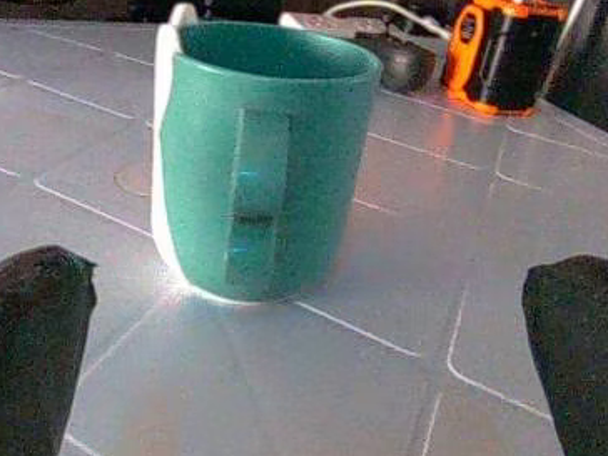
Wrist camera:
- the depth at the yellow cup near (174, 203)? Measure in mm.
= not in this picture
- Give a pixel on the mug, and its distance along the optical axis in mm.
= (256, 161), 222 millimeters
